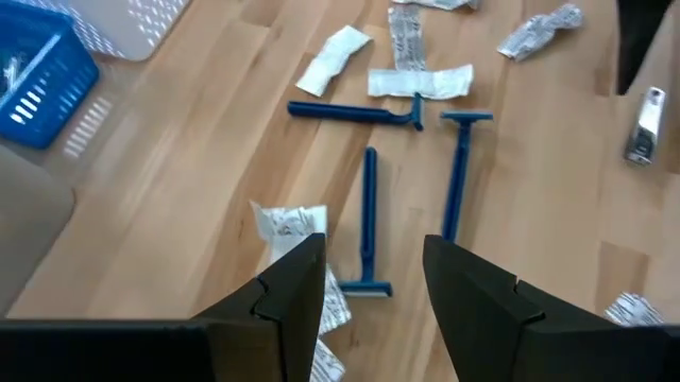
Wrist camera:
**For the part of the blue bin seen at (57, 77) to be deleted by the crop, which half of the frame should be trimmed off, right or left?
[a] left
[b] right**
[a]

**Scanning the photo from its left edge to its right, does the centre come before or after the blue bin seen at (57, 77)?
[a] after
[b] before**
[a]

